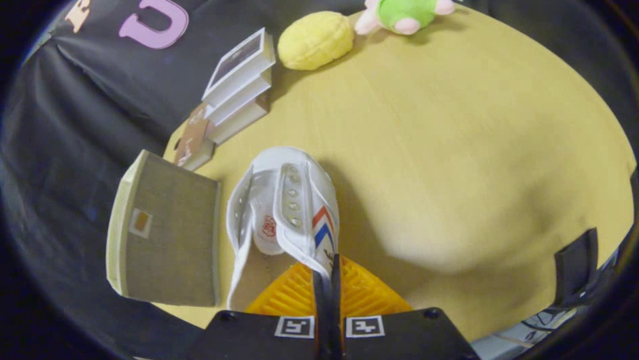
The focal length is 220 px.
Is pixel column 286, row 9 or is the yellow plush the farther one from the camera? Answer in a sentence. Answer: Pixel column 286, row 9 is further away.
